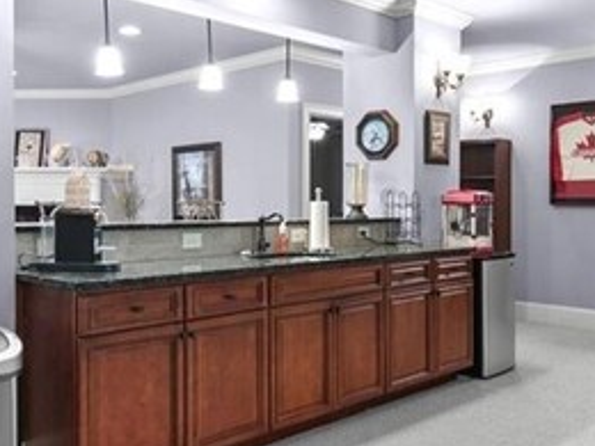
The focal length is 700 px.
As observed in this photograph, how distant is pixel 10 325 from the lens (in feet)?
9.14

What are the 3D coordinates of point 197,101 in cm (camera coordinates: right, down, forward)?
(-112, -135, 764)

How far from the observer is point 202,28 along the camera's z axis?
5822 mm

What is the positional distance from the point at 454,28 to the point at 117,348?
3.96 metres

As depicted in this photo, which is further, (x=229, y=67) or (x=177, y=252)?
(x=229, y=67)

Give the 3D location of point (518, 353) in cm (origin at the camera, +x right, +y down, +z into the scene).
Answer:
(168, 100, 556)

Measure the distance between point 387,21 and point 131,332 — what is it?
3320mm

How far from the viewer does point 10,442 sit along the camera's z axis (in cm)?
232

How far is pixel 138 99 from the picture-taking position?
27.7ft

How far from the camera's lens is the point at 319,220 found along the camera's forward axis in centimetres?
424

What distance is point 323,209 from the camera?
4237mm

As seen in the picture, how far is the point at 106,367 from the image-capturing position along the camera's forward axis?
8.73ft

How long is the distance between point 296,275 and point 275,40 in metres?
3.52

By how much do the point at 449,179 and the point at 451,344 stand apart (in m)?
1.42

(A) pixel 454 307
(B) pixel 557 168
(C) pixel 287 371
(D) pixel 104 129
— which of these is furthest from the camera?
(D) pixel 104 129

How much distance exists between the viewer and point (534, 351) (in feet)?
18.6

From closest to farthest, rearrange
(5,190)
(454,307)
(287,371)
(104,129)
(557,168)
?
1. (5,190)
2. (287,371)
3. (454,307)
4. (557,168)
5. (104,129)

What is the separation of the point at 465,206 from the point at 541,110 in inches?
97.7

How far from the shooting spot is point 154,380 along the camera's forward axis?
9.30ft

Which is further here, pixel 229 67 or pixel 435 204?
pixel 229 67

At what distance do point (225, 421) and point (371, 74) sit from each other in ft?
10.2

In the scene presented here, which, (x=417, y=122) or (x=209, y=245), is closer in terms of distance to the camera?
(x=209, y=245)

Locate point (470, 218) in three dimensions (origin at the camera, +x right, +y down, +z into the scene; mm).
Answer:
(1197, -37, 5033)
